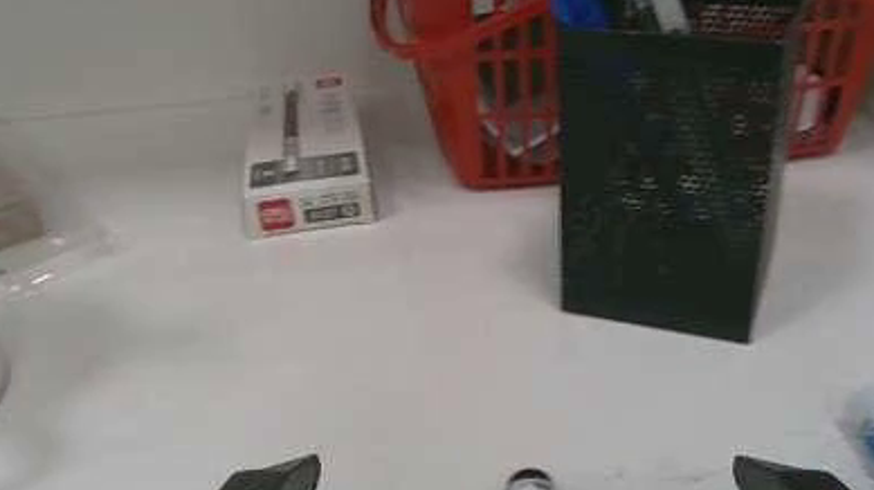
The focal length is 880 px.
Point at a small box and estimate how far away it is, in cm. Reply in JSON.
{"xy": [304, 174], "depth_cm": 40.0}
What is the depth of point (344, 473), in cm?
26.9
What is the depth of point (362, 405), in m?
0.296
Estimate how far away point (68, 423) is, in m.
0.295
